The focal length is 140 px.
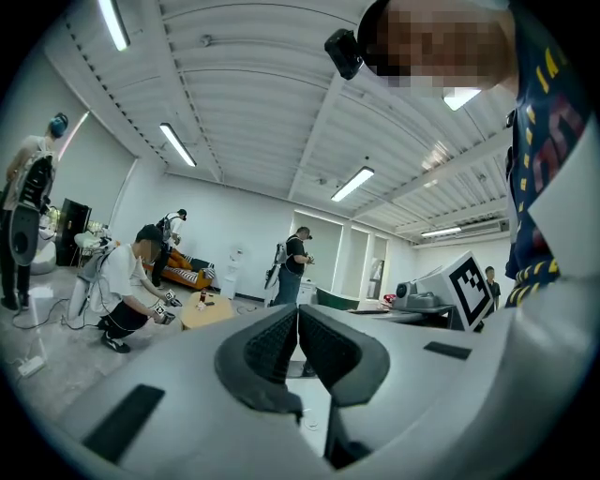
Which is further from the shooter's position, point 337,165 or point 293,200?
point 293,200

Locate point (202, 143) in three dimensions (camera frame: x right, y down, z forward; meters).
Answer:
(-1.758, -1.727, 2.052)

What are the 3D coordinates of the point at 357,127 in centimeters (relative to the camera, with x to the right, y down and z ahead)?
(75.0, -138.4, 144.0)

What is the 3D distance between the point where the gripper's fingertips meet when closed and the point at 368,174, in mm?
2214

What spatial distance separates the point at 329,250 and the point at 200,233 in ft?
11.614

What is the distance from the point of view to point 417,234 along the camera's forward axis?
407.3 cm

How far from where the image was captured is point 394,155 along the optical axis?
1.672m

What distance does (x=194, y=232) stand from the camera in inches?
123.95

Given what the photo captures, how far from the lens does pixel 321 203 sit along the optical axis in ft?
12.498

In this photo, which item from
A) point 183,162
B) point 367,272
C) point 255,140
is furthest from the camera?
point 367,272

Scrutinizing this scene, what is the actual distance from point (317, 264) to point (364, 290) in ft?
5.964

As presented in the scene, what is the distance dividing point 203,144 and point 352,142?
2592 mm

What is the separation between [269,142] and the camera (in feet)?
6.761

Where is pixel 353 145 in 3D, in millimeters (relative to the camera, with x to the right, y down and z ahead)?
(806, -1315, 1758)

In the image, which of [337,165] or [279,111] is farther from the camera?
[337,165]

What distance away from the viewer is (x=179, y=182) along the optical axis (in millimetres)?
3145

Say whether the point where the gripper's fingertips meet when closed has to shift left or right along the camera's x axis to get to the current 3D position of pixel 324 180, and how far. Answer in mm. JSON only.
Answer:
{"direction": "right", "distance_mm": 447}

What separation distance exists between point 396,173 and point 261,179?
9.473 feet

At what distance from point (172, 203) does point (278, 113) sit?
11.695ft

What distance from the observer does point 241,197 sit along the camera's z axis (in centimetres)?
354.7

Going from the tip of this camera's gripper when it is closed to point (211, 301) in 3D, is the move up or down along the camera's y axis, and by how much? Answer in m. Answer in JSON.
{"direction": "down", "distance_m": 0.749}

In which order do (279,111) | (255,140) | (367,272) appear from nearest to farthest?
1. (279,111)
2. (255,140)
3. (367,272)

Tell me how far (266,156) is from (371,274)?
14.921 ft

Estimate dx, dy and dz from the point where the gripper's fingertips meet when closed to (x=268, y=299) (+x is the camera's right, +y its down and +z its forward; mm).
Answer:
(-680, 1385, 2942)

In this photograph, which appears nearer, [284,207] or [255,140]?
[255,140]

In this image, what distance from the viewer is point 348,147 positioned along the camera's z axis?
182.3cm

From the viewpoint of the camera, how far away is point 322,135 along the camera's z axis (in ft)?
5.637
